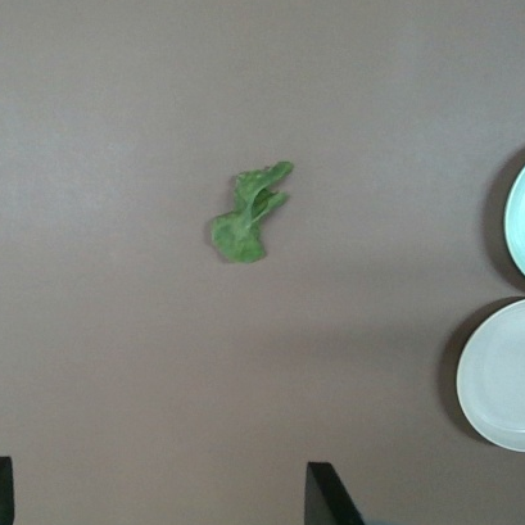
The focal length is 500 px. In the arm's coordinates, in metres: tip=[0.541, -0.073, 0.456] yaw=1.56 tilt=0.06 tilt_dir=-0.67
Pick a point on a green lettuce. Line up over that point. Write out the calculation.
Green lettuce: at (250, 215)
Spot straight below the gripper: (196, 298)
Offset right in the image: about 0.065 m
Offset up in the image: about 0.101 m
Image right, in the arm's axes = (cos(yaw), sin(yaw)) = (cos(1.56), sin(1.56)) = (0.011, 1.000)
Image up, in the arm's axes = (-sin(yaw), cos(yaw)) = (-1.000, 0.011)
Move = offset right * image right + offset up * image up = 0.065 * (0.011, 1.000) + 0.101 * (-1.000, 0.011) = (-0.100, 0.066) m
Goal = tip + move = (0.541, -0.073) + (-0.100, 0.066) = (0.441, -0.007) m
Length of the move = sqrt((-0.100)^2 + 0.066^2) = 0.120 m
Already lined up (within 0.02 m)? 0.120 >= 0.02, so no
